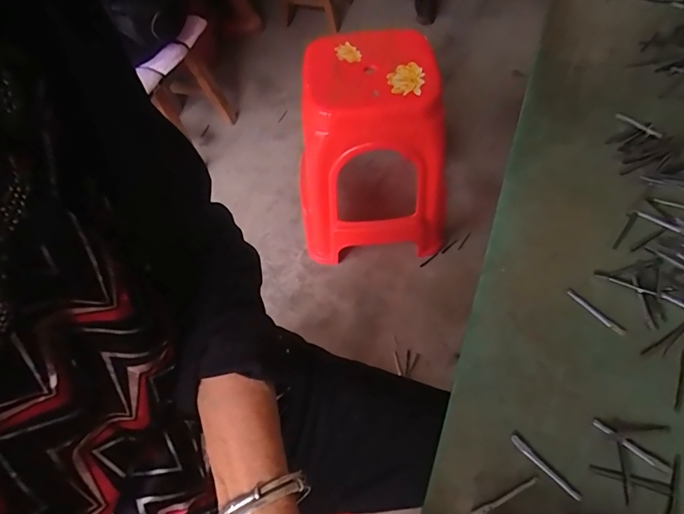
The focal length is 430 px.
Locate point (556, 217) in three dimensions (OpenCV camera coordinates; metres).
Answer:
(0.264, -0.048, 0.525)

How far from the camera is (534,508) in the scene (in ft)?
1.186

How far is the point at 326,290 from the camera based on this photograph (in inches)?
47.34

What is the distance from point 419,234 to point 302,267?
0.358m

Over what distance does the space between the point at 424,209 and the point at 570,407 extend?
75.5cm

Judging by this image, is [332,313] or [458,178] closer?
[332,313]

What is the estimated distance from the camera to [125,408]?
276mm

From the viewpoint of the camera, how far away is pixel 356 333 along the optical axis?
1.122 metres

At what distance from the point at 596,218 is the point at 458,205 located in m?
0.819

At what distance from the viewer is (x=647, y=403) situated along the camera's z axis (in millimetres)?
402

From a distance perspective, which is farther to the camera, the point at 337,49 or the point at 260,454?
the point at 337,49

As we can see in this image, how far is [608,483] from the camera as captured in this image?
0.368m

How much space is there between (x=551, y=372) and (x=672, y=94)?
1.583 feet

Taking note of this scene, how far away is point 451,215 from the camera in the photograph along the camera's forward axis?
4.304 ft

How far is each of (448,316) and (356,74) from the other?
646 millimetres

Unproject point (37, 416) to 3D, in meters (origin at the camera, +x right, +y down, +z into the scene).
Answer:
(-0.158, 0.083, 0.221)

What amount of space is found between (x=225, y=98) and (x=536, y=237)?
1413 mm

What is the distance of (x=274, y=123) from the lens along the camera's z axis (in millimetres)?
1578

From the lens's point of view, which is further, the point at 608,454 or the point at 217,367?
the point at 608,454

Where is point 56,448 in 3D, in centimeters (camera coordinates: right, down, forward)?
(-15.8, 10.6, 23.6)

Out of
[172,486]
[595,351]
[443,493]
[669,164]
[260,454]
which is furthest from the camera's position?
[669,164]

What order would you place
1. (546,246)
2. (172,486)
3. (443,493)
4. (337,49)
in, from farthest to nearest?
(337,49)
(546,246)
(443,493)
(172,486)

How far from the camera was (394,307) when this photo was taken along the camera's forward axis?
1.141 m
